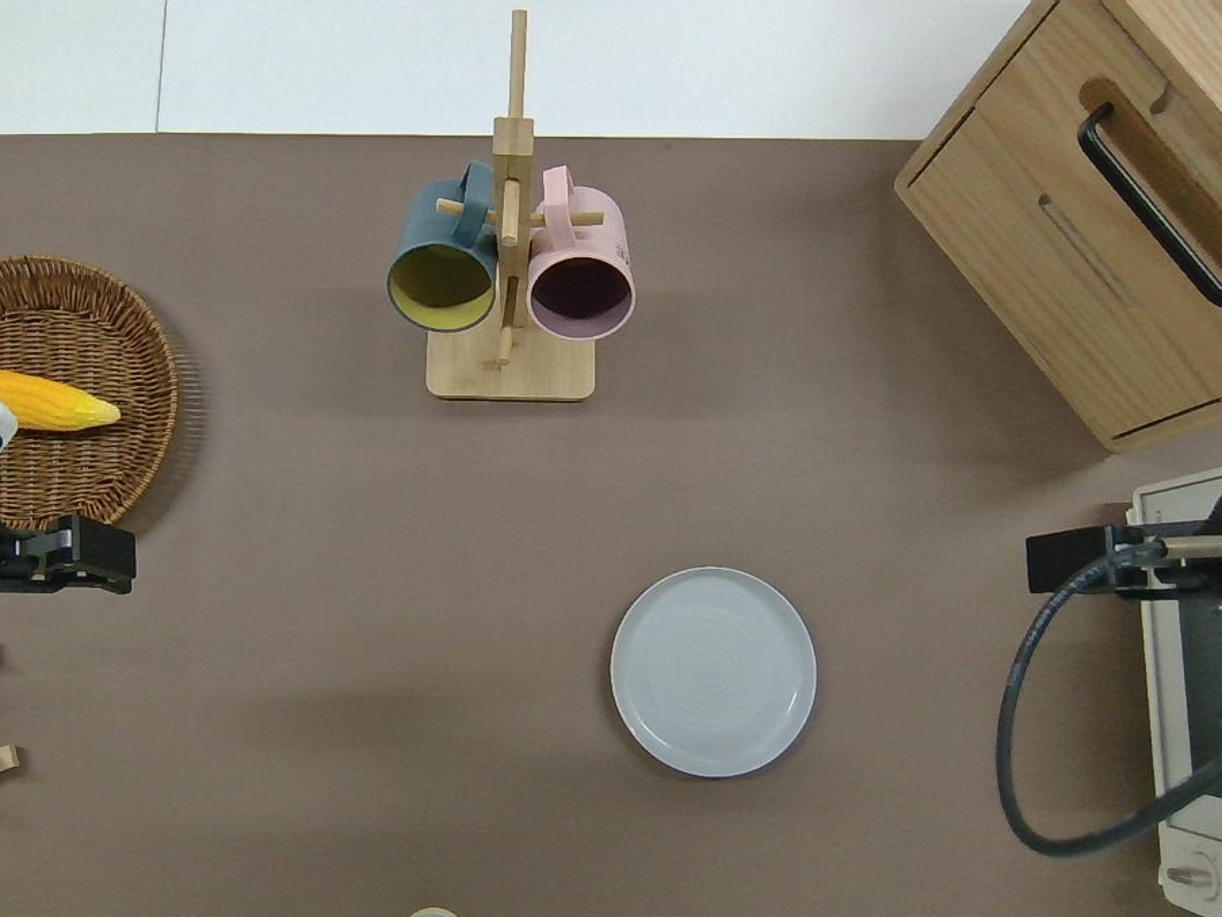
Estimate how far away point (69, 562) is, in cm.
50.0
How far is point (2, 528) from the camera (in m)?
0.49
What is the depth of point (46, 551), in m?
0.50
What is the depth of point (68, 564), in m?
0.50
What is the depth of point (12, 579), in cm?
51.3
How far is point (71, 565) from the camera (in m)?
0.50
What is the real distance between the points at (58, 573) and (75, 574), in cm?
0.9
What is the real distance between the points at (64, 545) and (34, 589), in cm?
4.8
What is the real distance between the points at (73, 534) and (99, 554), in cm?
2.1
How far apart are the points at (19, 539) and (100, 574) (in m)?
0.06
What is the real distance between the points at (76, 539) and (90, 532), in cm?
1.2
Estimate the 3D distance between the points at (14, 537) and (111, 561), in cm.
5.1
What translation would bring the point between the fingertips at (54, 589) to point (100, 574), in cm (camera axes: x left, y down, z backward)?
-5.2, -1.4, 4.8
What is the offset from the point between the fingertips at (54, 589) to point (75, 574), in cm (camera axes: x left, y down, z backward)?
-4.3, -1.5, 5.9
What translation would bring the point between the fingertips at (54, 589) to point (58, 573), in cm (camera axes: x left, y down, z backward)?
-3.7, -1.6, 6.6
